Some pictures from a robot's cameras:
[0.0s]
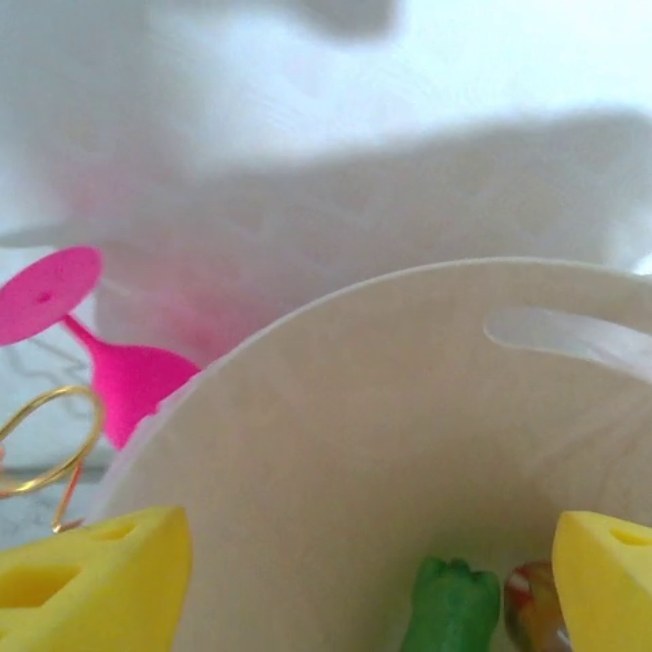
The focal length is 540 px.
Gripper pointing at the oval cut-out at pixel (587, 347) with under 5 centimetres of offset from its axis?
No
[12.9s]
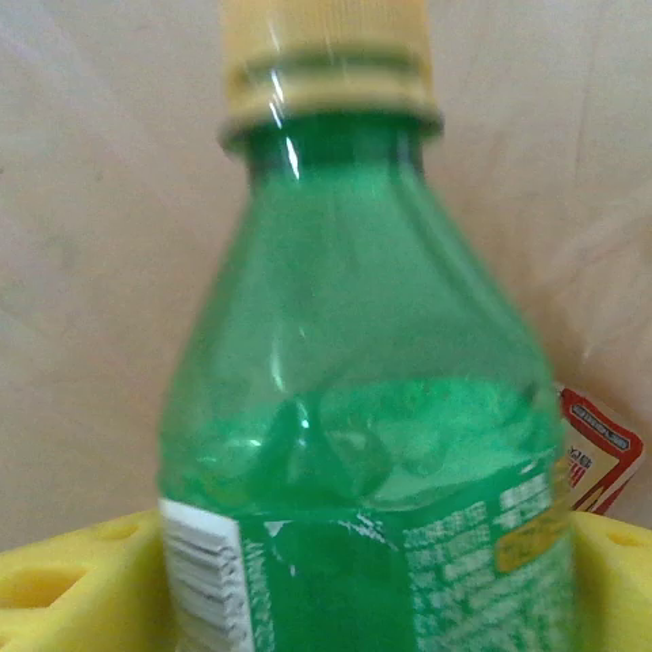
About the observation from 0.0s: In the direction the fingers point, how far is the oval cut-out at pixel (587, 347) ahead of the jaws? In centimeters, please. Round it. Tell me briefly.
The oval cut-out at pixel (587, 347): 14 centimetres.
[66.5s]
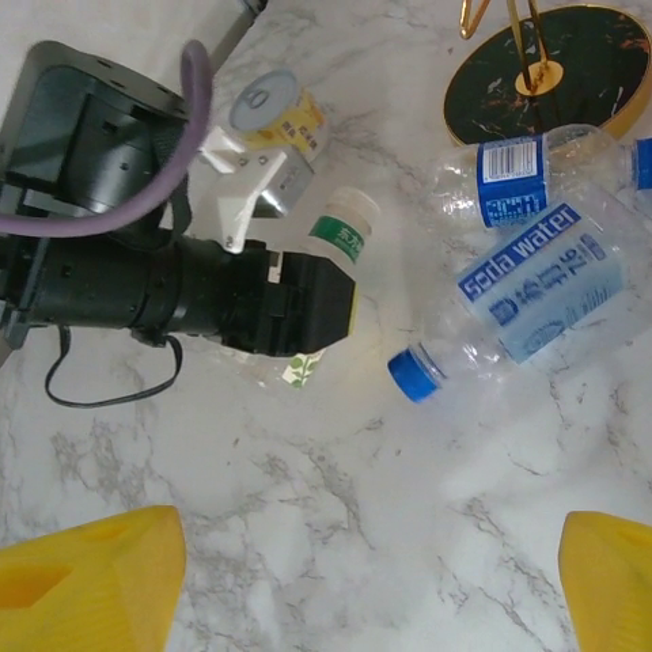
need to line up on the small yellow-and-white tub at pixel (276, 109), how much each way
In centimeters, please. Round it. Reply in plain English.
9 centimetres to the left and 5 centimetres up to line up with the small yellow-and-white tub at pixel (276, 109).
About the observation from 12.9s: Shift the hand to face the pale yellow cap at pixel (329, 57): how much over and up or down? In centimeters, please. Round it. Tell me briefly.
That's 1 centimetre to the left and 8 centimetres up.
